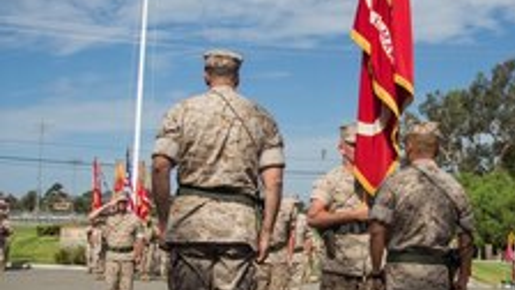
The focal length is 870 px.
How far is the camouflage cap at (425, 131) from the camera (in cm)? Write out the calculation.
Edges: (408, 129), (440, 135)
Actual size ≈ 20.4 cm
Size in the image = √((440 - 408)² + (135 - 129)²) = 33 px
Depth = focal length · actual size / size in the image = 870 · 20.4 / 33 = 537.8 cm
